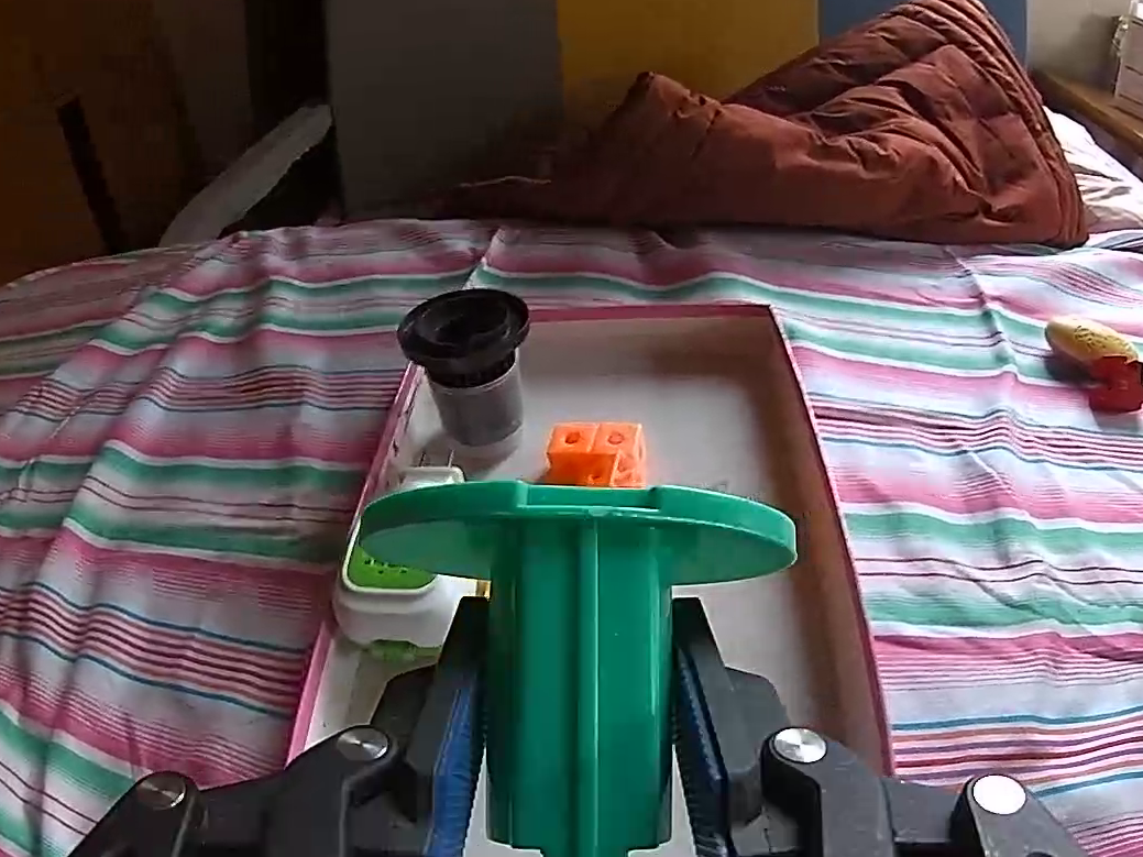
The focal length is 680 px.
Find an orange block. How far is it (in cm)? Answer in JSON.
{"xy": [596, 453], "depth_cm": 28.7}
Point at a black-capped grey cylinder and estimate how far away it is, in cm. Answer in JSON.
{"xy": [473, 370], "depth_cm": 28.4}
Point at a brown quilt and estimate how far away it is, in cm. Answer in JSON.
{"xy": [812, 151], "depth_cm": 43.4}
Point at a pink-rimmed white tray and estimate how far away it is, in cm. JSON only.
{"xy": [725, 382], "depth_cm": 34.9}
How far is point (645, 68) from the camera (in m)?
0.875
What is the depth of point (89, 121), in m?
0.906
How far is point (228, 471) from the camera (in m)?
0.337
